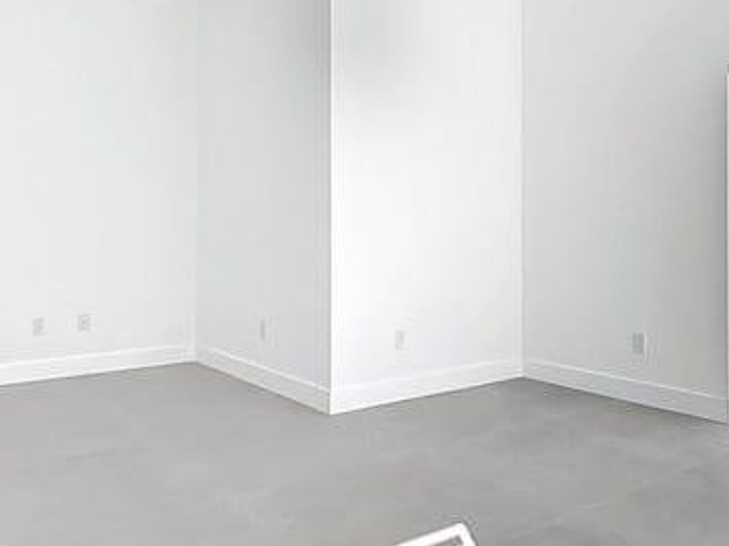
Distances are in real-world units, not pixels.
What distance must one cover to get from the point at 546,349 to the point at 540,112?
168 centimetres

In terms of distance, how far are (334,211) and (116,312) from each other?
2366 mm

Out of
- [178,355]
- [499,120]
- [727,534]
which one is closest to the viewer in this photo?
[727,534]

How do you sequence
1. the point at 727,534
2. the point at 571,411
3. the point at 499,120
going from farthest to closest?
the point at 499,120, the point at 571,411, the point at 727,534

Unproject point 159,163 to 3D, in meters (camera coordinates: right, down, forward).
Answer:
(-1.63, -0.89, 6.10)

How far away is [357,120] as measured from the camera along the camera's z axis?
4548 millimetres

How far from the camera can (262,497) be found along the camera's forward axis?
3.23 meters

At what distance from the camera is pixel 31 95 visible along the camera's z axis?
558cm

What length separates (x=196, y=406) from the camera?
15.6ft

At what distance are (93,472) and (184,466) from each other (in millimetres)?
398

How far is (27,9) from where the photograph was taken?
5.50 m

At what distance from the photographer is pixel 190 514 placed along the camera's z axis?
3091 mm

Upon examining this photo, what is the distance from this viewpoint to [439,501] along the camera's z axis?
10.3 ft

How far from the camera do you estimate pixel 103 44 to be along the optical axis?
581 cm

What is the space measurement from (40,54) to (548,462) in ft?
15.0

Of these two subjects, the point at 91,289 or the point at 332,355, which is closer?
the point at 332,355

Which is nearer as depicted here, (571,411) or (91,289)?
(571,411)

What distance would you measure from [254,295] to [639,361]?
8.63 feet

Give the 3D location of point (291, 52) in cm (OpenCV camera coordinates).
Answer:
(-47, -144, 482)

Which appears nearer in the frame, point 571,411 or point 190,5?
point 571,411

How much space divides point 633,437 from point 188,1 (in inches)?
187

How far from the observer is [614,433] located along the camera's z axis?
3.98 m

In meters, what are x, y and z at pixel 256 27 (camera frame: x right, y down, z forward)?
(-0.75, -1.73, 5.23)
